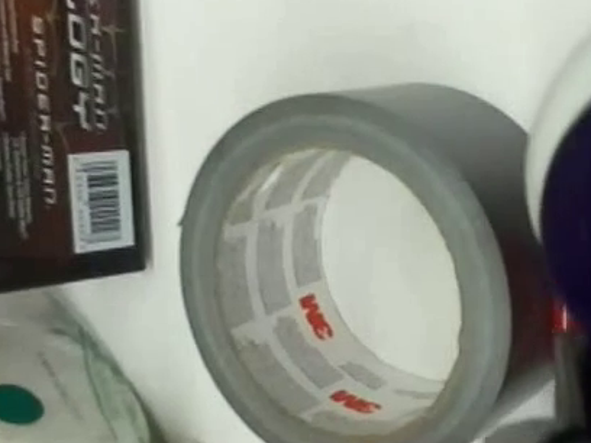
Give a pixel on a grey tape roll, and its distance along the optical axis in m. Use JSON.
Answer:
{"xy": [351, 272], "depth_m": 0.327}

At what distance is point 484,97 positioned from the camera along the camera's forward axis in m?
0.297

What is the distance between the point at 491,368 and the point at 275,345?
7.9 centimetres

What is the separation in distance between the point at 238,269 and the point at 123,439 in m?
0.096

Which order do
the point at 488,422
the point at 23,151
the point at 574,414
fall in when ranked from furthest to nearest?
1. the point at 23,151
2. the point at 488,422
3. the point at 574,414

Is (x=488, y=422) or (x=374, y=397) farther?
(x=374, y=397)

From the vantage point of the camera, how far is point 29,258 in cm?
35.6

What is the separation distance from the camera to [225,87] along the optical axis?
35.2cm

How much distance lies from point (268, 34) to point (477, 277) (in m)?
0.125

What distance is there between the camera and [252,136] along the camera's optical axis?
27.8cm

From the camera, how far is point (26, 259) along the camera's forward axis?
355mm

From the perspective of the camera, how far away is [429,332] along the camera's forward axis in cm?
31.4

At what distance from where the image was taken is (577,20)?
276 mm

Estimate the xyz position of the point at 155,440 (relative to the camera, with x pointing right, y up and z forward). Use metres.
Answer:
(-0.049, -0.079, 0.392)

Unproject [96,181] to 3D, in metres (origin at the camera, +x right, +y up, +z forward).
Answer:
(-0.062, 0.012, 0.363)

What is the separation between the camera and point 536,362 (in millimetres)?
264

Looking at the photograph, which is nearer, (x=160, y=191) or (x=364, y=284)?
(x=364, y=284)

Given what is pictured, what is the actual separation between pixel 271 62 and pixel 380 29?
1.62 inches
